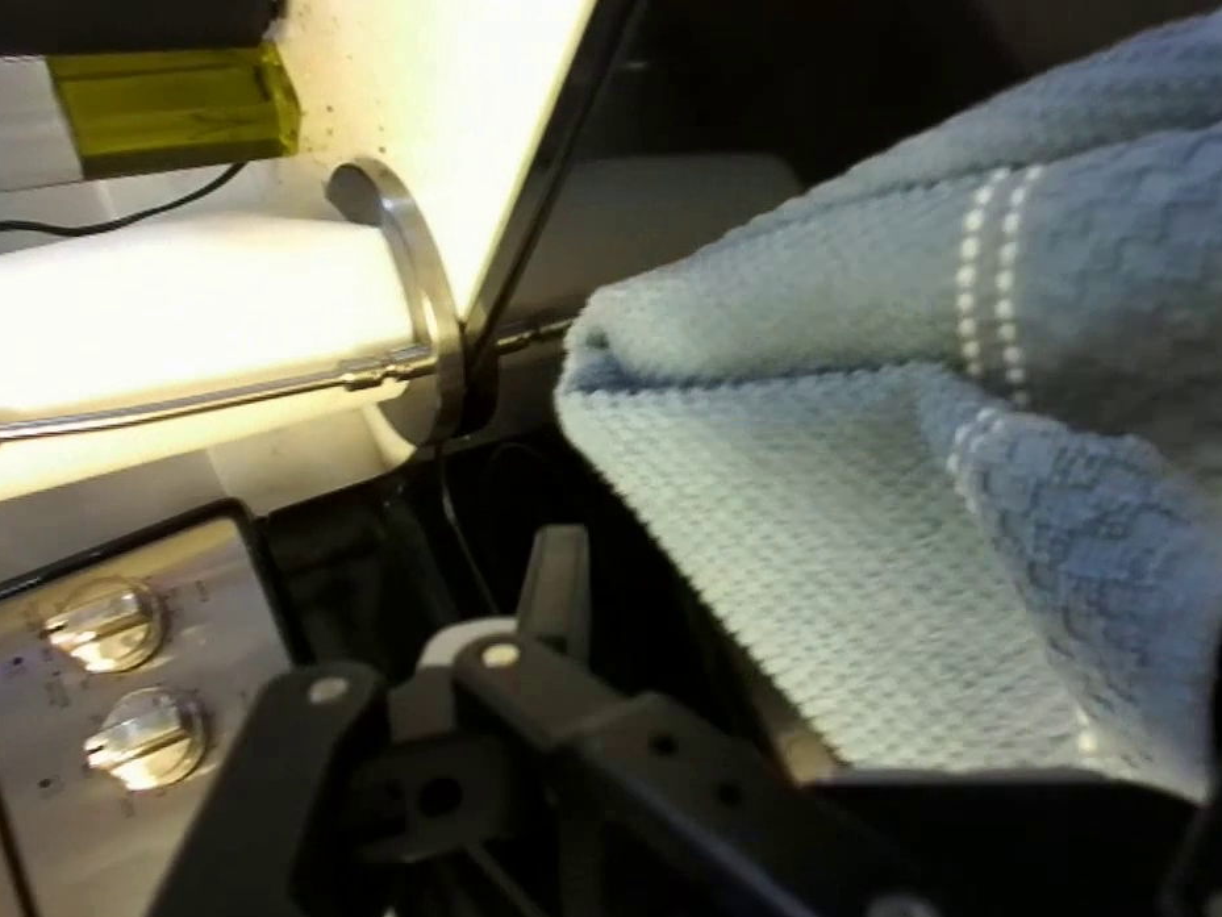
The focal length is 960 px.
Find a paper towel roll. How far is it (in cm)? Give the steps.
Position in the image: (197, 304)
Edge pixels: (71, 241), (127, 466)
Span in the image = √((127 − 71)² + (466 − 241)²) = 232 px
Actual span ≈ 11.5 cm
Distance = focal length × actual span ÷ span in the image = 960 × 11.5 ÷ 232 = 47.6 cm
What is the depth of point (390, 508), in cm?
65.6
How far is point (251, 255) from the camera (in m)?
0.499
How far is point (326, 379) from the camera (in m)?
0.493
